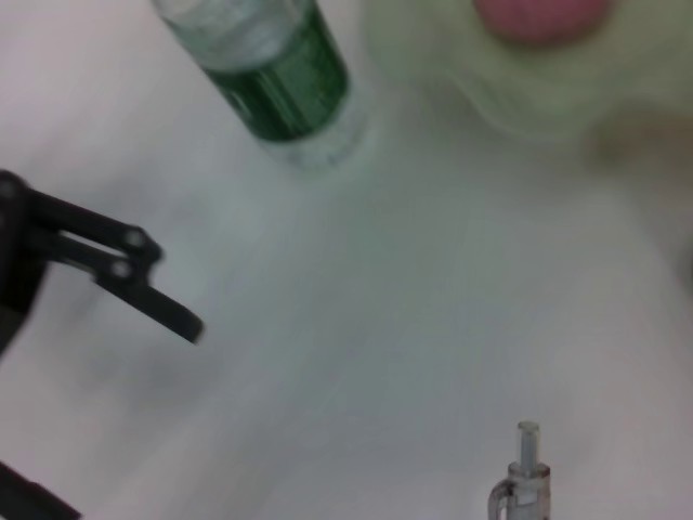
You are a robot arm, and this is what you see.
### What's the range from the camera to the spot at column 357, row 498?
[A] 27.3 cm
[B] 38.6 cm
A

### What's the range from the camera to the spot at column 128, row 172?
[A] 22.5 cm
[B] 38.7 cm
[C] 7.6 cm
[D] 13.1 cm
B

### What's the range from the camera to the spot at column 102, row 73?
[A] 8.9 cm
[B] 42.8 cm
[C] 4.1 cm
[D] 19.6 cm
B

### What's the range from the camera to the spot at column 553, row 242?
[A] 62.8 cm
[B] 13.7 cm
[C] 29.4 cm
C

